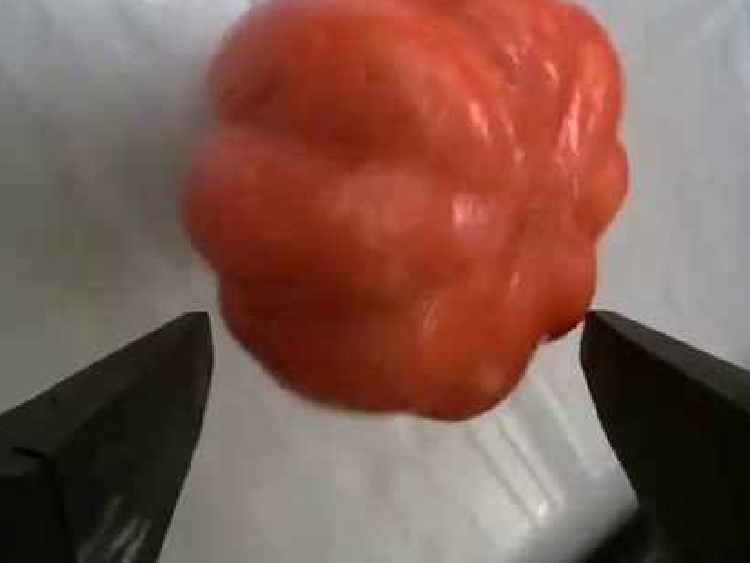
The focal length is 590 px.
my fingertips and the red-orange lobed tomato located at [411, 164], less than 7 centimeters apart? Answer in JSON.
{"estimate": true}
